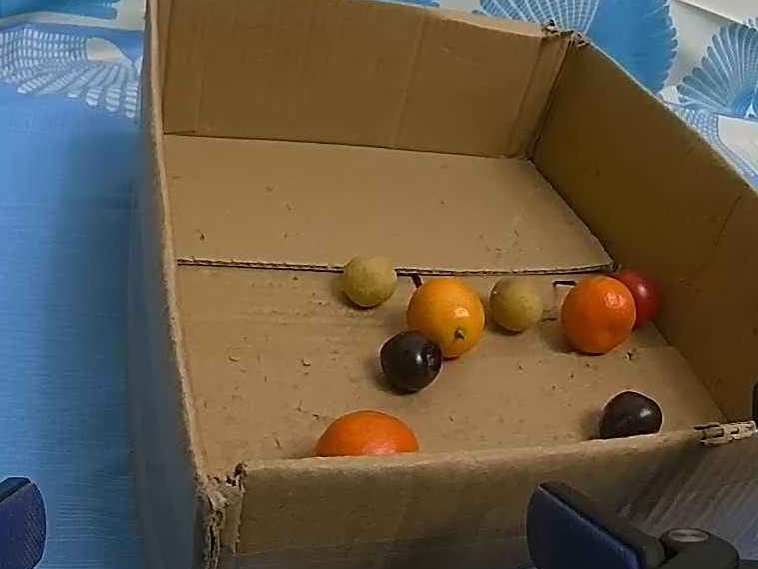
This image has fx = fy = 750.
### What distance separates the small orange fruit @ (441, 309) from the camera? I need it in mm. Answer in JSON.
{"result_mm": 330}

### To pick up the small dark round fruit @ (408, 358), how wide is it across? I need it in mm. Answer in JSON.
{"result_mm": 26}

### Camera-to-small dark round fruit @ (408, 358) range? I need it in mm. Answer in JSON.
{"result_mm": 311}

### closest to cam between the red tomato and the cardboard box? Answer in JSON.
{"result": "red tomato"}

